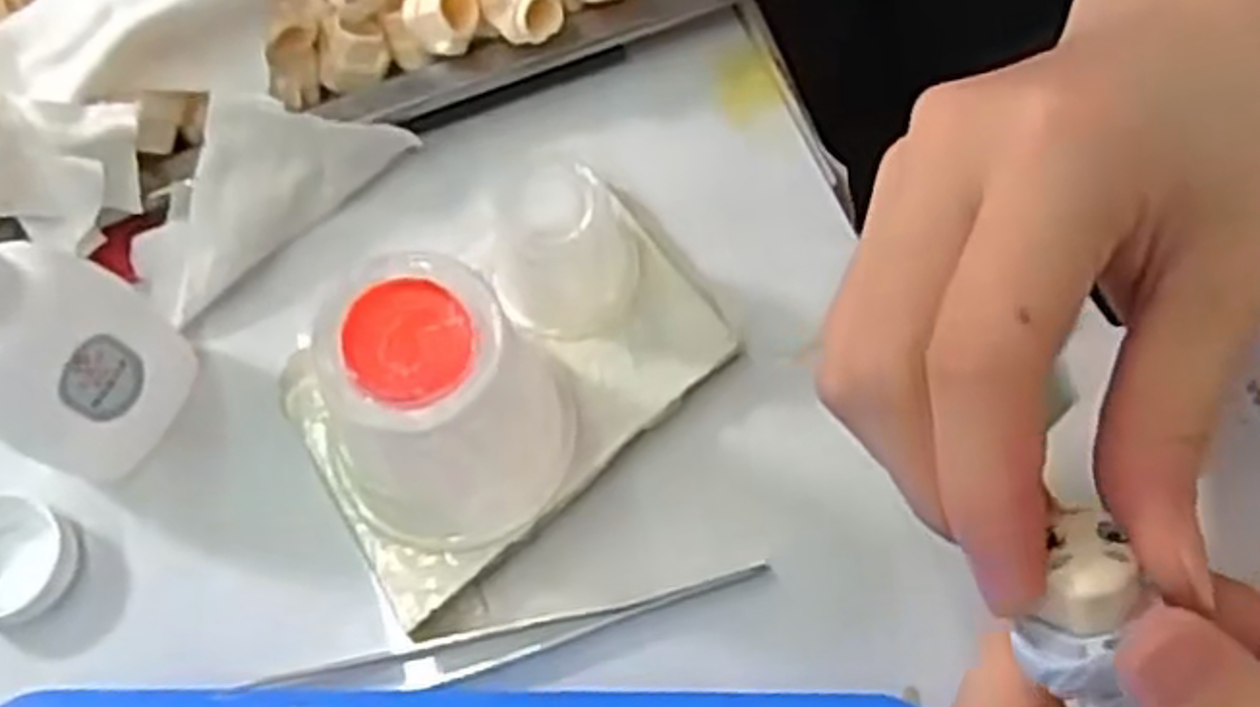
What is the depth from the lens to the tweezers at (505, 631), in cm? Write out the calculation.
Edges: (243, 689), (770, 566)
Physical span across the view ≈ 12.7 cm
Span in the image = √((770 − 243)² + (689 − 566)²) = 541 px
Focal length ≈ 1190 px
Depth = focal length × physical span / span in the image = 1190 × 12.7 / 541 = 27.9 cm
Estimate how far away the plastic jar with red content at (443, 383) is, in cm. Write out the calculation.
Edges: (439, 254), (439, 550)
Physical span across the view ≈ 6.7 cm
Span in the image = 550 − 254 = 296 px
Depth = focal length × physical span / span in the image = 1190 × 6.7 / 296 = 26.9 cm
